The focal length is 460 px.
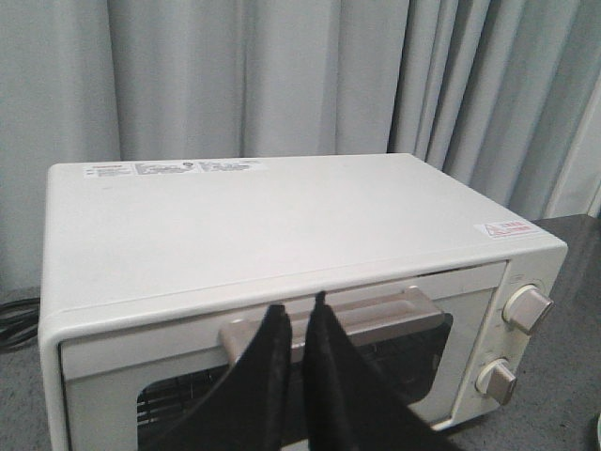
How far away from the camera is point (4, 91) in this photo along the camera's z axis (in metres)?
0.462

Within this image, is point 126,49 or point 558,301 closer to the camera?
point 126,49

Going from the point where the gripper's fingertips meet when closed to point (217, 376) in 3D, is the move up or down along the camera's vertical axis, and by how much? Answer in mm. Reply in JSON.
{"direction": "down", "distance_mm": 61}

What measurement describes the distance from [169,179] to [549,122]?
29.21 inches

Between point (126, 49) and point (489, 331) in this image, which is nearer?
point (489, 331)

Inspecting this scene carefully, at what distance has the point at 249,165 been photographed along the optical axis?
16.13 inches

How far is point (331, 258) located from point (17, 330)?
365 millimetres

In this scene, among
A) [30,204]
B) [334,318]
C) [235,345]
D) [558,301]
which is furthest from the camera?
[558,301]

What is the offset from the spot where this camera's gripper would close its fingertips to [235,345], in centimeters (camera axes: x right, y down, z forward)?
(-3.2, 3.6, 11.4)

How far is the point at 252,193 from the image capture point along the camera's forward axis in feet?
1.172

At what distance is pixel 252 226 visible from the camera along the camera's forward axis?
0.309 meters

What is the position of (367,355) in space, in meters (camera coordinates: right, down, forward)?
(0.043, 0.097, 0.303)

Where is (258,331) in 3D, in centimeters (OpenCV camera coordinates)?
(-0.9, 2.6, 9.5)

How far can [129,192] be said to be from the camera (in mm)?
329

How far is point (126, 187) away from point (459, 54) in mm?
546

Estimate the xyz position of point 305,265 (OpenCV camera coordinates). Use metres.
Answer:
(0.003, 0.035, 0.274)

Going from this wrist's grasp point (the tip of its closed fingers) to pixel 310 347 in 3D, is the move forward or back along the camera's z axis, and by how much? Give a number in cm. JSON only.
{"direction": "back", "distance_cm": 1.9}

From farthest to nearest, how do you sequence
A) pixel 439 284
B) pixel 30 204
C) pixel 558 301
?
pixel 558 301 → pixel 30 204 → pixel 439 284

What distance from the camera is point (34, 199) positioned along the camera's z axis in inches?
20.33

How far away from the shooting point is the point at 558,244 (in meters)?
0.350

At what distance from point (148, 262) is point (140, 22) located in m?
0.336

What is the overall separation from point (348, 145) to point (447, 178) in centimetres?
24.5

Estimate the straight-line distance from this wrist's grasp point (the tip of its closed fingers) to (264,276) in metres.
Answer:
0.143

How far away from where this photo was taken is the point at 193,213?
0.313m

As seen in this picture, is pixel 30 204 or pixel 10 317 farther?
pixel 30 204

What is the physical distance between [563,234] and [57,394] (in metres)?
0.866

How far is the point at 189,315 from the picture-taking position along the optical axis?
23.0 centimetres
